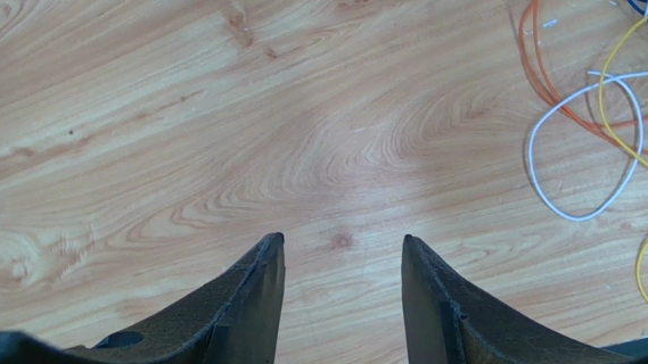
Input: Please report the distance between the lens and the spot at pixel [445, 281]. In cm, please.
Output: 10.3 cm
Input: Please tell me the depth of the spot at pixel [454, 112] as seen from the camera. In cm, please.
Output: 32.4 cm
Input: If I'm looking through this camera, how far away is the spot at pixel [494, 290] (cm)?
Output: 32.7 cm
Input: What's the range from the camera to the spot at pixel [409, 71] (cm)?
Output: 32.9 cm
Input: How far is the spot at pixel [26, 124] beyond the spot at pixel [445, 168] as seen from the camera (cm)?
Output: 8.2 cm
Input: distance from camera to the spot at pixel [288, 199] (cm)?
Output: 35.9 cm
Input: Estimate, in the real 3D scene, the distance from the spot at pixel [445, 168] to the spot at pixel [494, 290]. In cm, please.
Output: 8.9 cm
